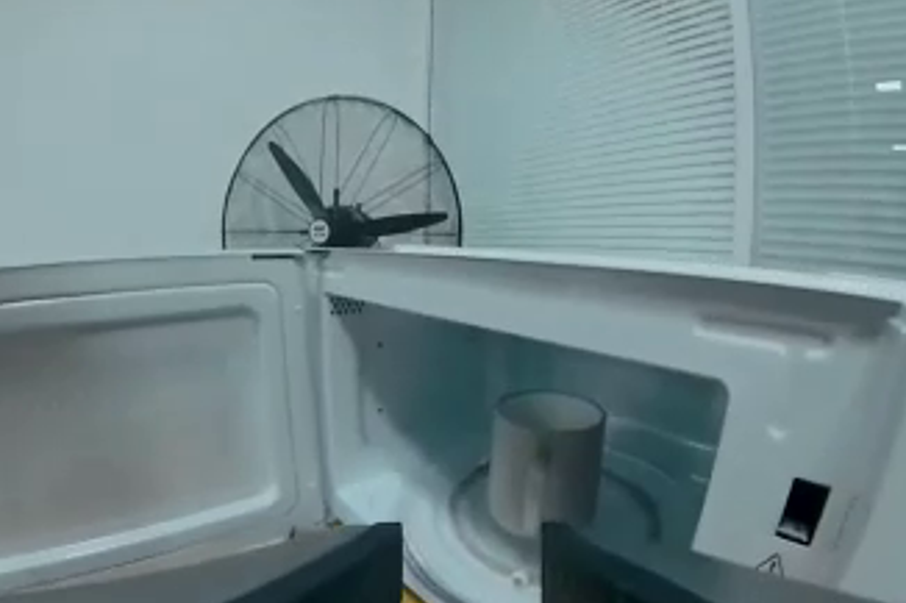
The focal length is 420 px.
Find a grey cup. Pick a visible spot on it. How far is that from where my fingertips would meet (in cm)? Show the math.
Where the fingertips would meet: at (443, 517), depth ≈ 10.7 cm
Grey cup: at (548, 459), depth ≈ 26.4 cm
Ahead = object depth - fingertip depth = 26.4 - 10.7 = 15.7 cm
Right of the fingertips ≈ 5.9 cm
Down from the fingertips ≈ 3.8 cm
Distance = √(ahead² + right² + down²) = √(15.7² + 5.9² + 3.8²) = 17.2 cm
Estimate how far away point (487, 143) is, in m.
1.182
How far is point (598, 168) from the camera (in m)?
0.871
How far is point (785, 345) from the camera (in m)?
0.107
